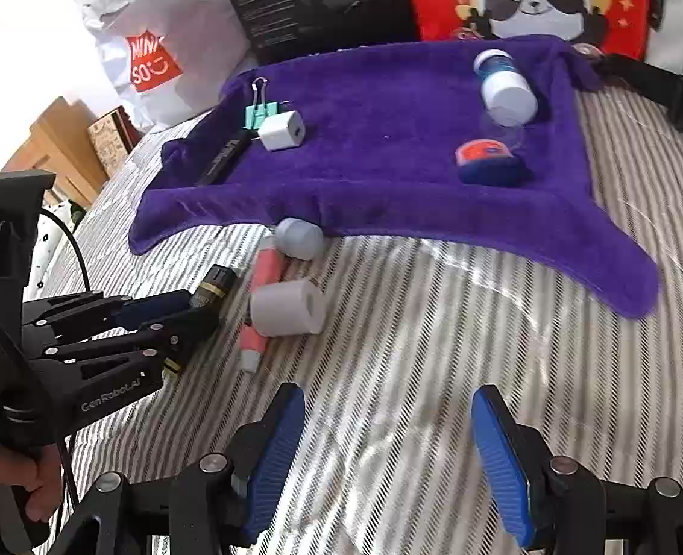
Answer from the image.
- Estimate the camera's range to pixel column 566, row 482. Tell me briefly.
- 6.0 centimeters from the camera.
- How much distance separates the camera from pixel column 443, row 434? Tell me briefly.
- I'd say 14.6 centimeters.
- In terms of depth, which comes first from the camera: pixel column 370, row 56 or pixel column 528, row 175? Tell me briefly.
- It looks like pixel column 528, row 175 is nearer.
